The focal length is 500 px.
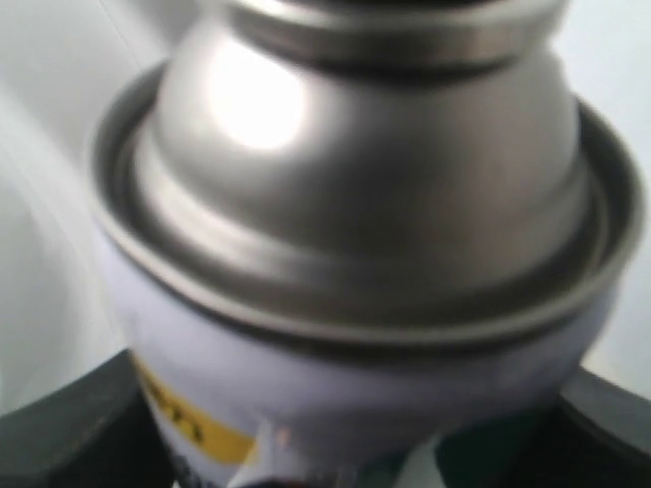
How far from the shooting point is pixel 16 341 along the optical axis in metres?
0.91

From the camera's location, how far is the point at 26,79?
649 millimetres

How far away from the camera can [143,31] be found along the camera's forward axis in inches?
26.14

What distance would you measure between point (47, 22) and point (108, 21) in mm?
69

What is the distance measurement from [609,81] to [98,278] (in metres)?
0.93

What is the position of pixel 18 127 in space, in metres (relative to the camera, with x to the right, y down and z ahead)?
(-0.415, -0.128, 0.689)

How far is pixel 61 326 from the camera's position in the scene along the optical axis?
0.95 metres

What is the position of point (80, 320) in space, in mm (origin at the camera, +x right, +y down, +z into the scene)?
(-460, 188, 957)

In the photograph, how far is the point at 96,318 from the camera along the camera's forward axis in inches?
37.76

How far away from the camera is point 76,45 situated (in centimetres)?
64.4

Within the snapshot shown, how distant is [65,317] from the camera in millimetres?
949

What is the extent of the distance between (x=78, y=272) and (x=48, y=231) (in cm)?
10.7

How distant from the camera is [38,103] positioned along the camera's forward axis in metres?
0.68

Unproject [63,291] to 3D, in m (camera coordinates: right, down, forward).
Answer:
(-0.472, 0.127, 0.917)

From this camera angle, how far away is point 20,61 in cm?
63.1
